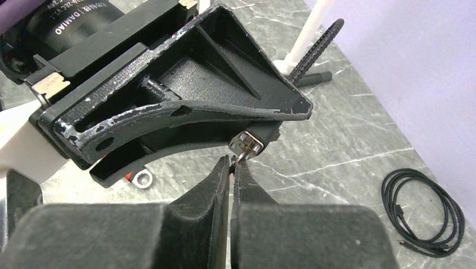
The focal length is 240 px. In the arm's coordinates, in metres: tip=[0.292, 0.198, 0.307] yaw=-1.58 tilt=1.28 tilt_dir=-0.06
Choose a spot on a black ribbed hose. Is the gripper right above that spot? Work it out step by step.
Black ribbed hose: pixel (294, 74)
Spot straight below the gripper: (209, 211)
Gap right in the image ≈ 0.038 m
Gap up in the image ≈ 0.057 m
Image right, in the arm's axes = (cos(yaw), sin(yaw)) = (cos(-1.58), sin(-1.58)) = (-0.009, -1.000)
Image up, in the arm's axes = (-sin(yaw), cos(yaw)) = (1.000, -0.009)
Move = gap right × image right + gap up × image up = 0.038 × (-0.009, -1.000) + 0.057 × (1.000, -0.009) = (0.057, -0.039) m
New position = tip + move = (0.292, 0.198) + (0.057, -0.039) = (0.349, 0.159) m
Length of the move = √(0.057² + (-0.039)²) = 0.069 m
Lined up (within 0.02 m)? 0.069 ≥ 0.02, so no
